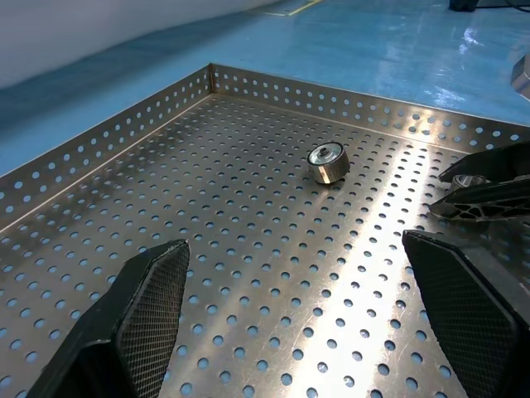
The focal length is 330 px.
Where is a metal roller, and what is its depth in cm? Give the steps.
Pixel: (328, 161)
Endpoints: (322, 144), (334, 181)
Size in pixels = sqrt((334 - 322)**2 + (181 - 144)**2) = 39 px
Physical size ~ 3.6 cm
Depth = focal length * physical size / size in pixels = 330 * 3.6 / 39 = 30.5 cm
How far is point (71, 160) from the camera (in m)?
0.30
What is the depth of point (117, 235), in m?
0.26
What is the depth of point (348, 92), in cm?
36.4
